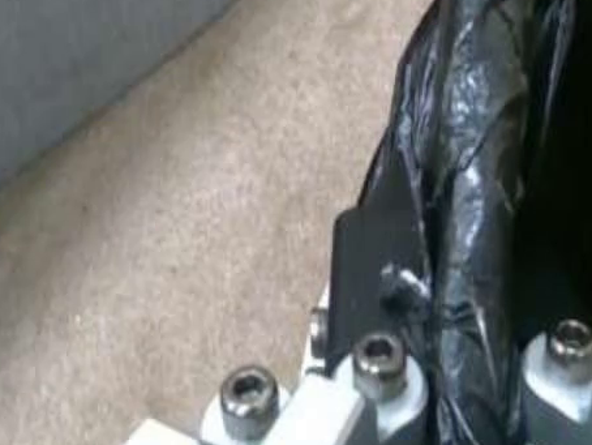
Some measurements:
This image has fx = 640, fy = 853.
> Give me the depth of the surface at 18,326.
0.493 meters
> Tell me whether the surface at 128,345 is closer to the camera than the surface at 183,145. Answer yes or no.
yes
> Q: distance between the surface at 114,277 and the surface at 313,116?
0.184 meters
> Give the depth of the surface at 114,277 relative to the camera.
0.496 meters
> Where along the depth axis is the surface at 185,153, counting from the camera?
0.538 meters
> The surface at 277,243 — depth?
0.482 meters
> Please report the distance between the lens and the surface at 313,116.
0.529 meters
